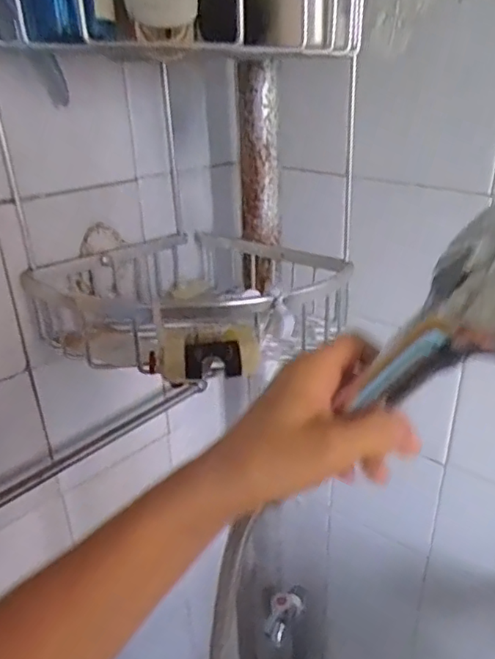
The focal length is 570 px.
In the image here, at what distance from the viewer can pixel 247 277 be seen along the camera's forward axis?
0.618 meters

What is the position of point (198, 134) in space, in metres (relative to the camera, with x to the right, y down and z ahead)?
(-0.048, -0.198, 0.620)

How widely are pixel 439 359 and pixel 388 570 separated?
1.892 feet

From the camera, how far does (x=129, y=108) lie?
0.555 meters

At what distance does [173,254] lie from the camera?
24.86 inches

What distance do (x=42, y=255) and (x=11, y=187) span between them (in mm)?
59

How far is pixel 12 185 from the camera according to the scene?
492 millimetres

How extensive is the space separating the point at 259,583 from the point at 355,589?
141mm

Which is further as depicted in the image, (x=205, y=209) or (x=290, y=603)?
(x=290, y=603)

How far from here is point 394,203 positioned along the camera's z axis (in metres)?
0.559

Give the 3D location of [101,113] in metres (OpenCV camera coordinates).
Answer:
(-0.125, -0.186, 0.535)

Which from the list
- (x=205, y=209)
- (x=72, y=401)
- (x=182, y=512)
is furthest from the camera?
(x=205, y=209)

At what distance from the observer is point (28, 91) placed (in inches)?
19.10

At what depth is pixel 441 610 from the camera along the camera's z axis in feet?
2.312

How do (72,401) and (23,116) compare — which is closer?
(23,116)

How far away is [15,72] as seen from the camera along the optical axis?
47.6 centimetres

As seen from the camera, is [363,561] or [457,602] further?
[363,561]

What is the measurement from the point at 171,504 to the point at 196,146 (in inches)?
17.33

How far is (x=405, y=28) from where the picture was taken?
1.697 feet

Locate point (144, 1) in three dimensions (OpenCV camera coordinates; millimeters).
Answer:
(-63, -204, 390)

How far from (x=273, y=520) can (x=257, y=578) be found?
0.102 m

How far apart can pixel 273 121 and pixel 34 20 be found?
226 mm

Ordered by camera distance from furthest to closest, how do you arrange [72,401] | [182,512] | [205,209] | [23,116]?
[205,209]
[72,401]
[23,116]
[182,512]
